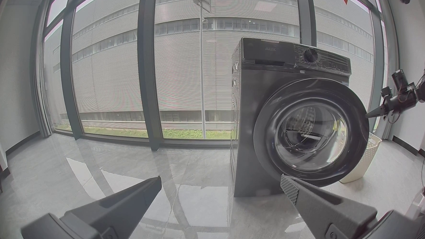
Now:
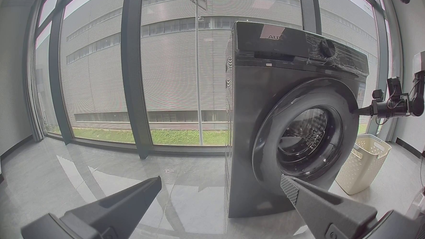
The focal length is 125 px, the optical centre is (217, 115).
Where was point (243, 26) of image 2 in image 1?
[247, 40]
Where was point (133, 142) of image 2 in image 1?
[145, 136]
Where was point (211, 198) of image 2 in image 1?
[218, 182]
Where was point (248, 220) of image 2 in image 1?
[251, 200]
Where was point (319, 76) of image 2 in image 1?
[305, 76]
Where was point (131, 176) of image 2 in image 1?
[143, 166]
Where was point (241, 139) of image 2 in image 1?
[245, 123]
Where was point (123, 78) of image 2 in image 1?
[139, 76]
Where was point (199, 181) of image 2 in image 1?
[207, 168]
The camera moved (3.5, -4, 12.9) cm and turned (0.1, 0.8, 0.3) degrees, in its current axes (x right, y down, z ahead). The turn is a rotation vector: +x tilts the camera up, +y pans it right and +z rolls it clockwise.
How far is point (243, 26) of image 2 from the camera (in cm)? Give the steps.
In image 1: (247, 40)
Lens distortion: too large to triangulate
Depth ~ 27.9 cm
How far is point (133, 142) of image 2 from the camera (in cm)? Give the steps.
In image 1: (145, 136)
Lens distortion: too large to triangulate
Depth ~ 113.7 cm
